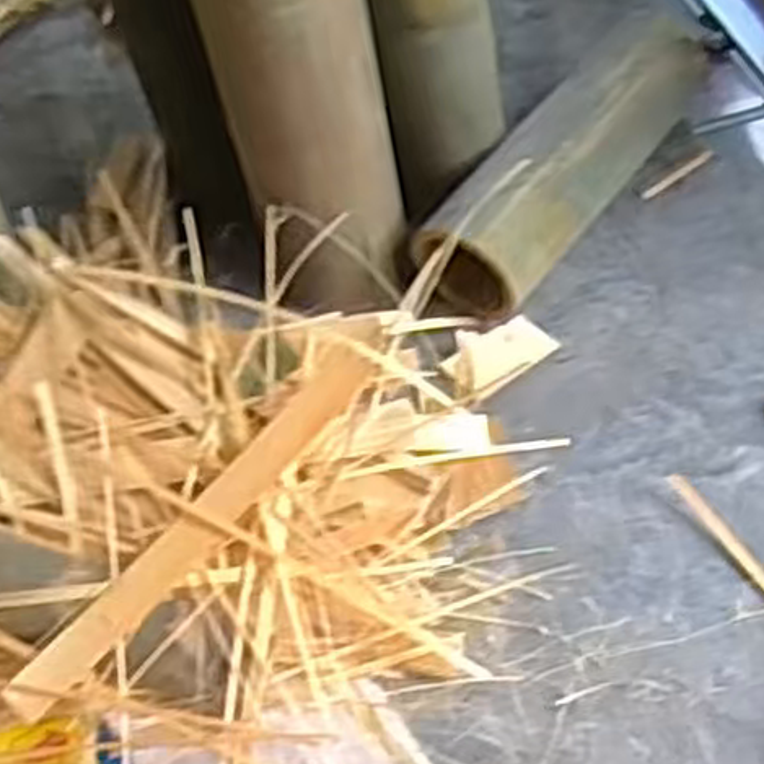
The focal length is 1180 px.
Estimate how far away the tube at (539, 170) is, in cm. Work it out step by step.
Edge pixels: (687, 23), (438, 304)
Real span ≈ 27.6 cm
Apparent span = √((687 - 438)² + (304 - 23)²) = 375 px
Depth = focal length · real span / apparent span = 1180 · 27.6 / 375 = 86.8 cm
